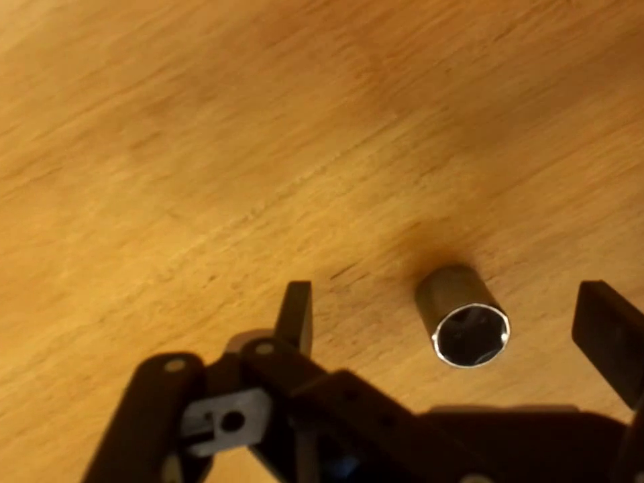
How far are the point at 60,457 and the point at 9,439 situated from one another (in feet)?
0.065

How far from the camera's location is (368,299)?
182 millimetres

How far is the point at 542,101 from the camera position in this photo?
0.154 metres

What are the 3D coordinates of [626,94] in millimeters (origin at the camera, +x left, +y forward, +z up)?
(-99, 154, 48)

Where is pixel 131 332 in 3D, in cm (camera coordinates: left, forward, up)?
(6.9, 18.6, -3.3)

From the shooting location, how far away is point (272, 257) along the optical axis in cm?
17.5

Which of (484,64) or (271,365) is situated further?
(484,64)

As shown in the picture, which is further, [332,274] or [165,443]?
[332,274]

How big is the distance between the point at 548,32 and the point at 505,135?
33 millimetres

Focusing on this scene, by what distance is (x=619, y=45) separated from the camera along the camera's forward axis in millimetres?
148

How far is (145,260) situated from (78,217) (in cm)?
2.5

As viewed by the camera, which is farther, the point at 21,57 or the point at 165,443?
the point at 21,57

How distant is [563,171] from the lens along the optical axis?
164 mm

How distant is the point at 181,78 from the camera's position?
0.494ft

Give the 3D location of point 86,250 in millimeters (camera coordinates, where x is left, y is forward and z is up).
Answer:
(79, 172, -3)

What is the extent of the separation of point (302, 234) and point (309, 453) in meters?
0.087

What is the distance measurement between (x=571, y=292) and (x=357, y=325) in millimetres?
83

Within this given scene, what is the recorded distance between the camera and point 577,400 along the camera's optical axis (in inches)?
8.07

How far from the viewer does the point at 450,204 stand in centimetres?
16.8

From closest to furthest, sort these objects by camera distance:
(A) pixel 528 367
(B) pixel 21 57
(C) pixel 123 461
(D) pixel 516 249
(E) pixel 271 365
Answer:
(C) pixel 123 461 → (E) pixel 271 365 → (B) pixel 21 57 → (D) pixel 516 249 → (A) pixel 528 367

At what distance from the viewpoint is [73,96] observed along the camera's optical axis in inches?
6.00

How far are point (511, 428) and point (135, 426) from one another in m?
0.068

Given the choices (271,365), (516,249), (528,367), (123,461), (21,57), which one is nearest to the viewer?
(123,461)
